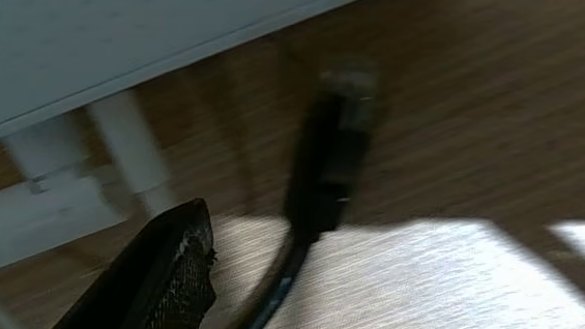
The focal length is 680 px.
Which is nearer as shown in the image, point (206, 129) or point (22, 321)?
point (206, 129)

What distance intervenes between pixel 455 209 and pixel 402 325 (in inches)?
1.29

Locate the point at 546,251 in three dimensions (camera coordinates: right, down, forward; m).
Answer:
(0.060, 0.020, 0.151)

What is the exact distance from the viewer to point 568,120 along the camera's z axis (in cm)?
14.3

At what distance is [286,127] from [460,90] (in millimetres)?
40

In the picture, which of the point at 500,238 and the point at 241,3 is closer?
the point at 241,3

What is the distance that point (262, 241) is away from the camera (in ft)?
0.537

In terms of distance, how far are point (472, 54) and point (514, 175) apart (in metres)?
0.029

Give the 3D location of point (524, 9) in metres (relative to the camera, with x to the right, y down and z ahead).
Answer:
(0.048, -0.032, 0.140)

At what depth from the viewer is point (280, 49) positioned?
0.499ft

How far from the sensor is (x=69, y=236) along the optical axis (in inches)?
5.68

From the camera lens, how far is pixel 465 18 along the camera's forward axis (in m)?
0.142

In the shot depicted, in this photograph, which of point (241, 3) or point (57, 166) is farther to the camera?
point (57, 166)

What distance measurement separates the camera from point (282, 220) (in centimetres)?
16.2

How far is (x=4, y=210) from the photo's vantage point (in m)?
0.144

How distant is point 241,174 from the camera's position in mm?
161

